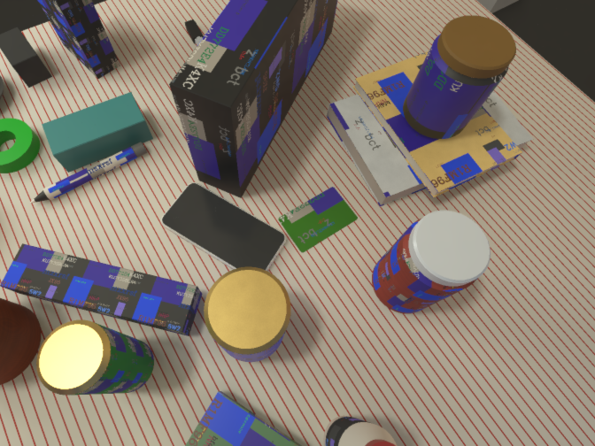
In this picture, how far from the camera is the can located at (x=93, y=360) (mm)? Roughly 274 mm from the viewpoint.
In this picture, how far from the camera is the box located at (x=22, y=57) (mm)? Roughly 494 mm from the viewpoint.
In this picture, how far from the camera is the marker located at (x=90, y=173) (mm)? Roughly 464 mm from the viewpoint.
In this picture, how far from the camera is the spot at (x=453, y=71) (mm)? Roughly 401 mm from the viewpoint.
